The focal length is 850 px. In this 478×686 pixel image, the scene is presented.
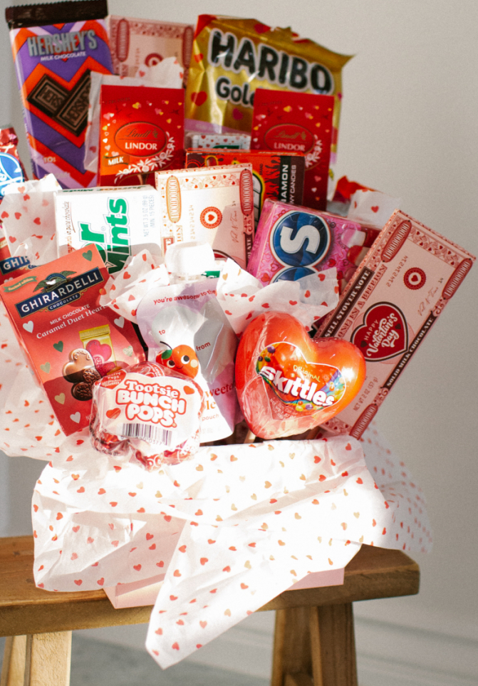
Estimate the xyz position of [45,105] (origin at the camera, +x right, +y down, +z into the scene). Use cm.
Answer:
(-24, -30, 106)

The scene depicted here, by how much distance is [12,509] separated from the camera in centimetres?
189

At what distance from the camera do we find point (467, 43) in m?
1.45

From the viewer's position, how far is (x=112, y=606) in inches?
35.6

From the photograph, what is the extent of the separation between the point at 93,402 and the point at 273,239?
28 cm

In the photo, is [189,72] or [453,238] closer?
[189,72]

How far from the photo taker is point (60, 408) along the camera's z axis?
0.89m

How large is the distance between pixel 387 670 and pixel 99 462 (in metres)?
1.01

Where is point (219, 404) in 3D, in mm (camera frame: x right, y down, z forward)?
(-22, 68, 932)

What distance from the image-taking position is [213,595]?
2.79ft

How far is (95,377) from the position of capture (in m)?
0.89

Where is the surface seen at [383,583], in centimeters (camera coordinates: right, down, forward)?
(17, 28, 100)

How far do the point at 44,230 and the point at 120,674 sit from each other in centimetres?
104

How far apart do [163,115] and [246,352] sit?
320 mm

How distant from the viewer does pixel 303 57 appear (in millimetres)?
1117

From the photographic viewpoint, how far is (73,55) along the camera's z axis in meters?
1.07

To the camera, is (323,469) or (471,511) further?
(471,511)

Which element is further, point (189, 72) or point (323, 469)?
point (189, 72)

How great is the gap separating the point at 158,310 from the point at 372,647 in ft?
3.38

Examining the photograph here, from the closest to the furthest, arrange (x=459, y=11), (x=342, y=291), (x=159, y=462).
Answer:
(x=159, y=462) < (x=342, y=291) < (x=459, y=11)

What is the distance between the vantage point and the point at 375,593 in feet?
3.28

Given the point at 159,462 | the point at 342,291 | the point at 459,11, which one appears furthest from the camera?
the point at 459,11

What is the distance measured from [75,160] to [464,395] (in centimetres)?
84
